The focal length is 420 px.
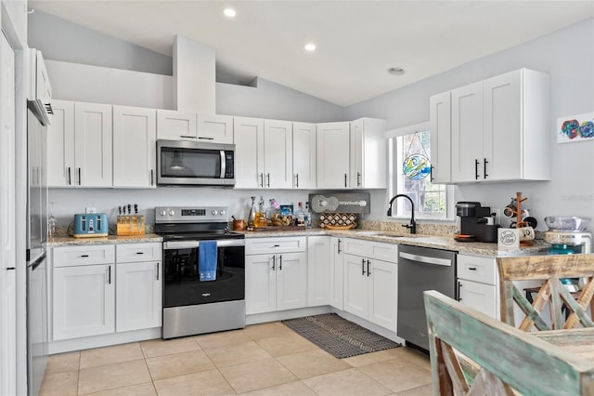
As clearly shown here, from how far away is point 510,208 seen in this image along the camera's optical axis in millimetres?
3178

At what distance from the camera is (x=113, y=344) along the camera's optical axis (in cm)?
370

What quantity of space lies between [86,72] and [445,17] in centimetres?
335

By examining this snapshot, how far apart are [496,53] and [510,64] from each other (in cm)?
17

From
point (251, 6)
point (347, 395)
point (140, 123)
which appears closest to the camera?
point (347, 395)

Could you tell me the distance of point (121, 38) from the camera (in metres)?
4.46

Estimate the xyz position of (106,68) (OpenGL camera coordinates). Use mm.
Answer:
(-1922, 1305, -4266)

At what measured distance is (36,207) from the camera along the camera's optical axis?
97.1 inches

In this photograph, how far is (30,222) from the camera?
7.39ft

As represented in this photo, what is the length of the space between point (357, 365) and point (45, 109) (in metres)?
2.81

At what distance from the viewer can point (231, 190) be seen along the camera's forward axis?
4805 mm

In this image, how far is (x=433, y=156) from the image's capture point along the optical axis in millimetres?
3672

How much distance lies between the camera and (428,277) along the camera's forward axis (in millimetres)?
3199

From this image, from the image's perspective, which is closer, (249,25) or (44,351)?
(44,351)

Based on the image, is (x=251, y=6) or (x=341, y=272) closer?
(x=251, y=6)

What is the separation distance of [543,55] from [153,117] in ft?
11.1

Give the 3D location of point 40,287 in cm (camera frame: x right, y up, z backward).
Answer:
(-163, -57, -269)

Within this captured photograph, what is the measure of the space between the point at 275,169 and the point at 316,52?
1315 millimetres

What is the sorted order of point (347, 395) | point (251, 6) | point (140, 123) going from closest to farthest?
point (347, 395), point (251, 6), point (140, 123)

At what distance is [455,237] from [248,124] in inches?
94.4

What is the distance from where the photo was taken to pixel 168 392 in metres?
2.76

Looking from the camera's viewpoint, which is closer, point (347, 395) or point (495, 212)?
point (347, 395)

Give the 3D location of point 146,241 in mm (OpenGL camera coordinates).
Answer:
(-1343, -384, -3768)
